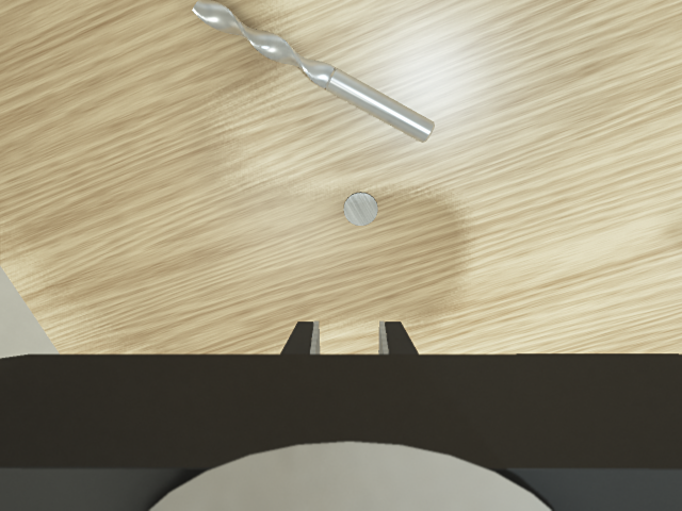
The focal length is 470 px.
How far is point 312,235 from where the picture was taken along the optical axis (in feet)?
0.892

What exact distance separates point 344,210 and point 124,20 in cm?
14.6

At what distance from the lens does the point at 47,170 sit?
0.264m

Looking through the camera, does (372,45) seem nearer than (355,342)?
Yes

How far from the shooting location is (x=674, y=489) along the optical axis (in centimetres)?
6.4

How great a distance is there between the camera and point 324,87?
23.7cm

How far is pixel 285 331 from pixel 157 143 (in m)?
0.132

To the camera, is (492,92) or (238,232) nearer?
(492,92)

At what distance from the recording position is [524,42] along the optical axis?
232mm

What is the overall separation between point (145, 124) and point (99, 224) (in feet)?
0.218

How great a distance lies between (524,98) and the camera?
241 mm

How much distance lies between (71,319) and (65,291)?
0.066 feet

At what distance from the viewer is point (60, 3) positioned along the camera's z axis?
233 mm

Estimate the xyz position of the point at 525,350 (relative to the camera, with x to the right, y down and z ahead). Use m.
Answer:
(0.115, 0.059, 0.294)

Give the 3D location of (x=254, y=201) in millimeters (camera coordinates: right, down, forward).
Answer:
(-49, -30, 266)

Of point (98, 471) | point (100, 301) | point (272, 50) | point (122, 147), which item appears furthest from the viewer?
point (100, 301)

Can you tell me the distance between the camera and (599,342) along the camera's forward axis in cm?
29.0
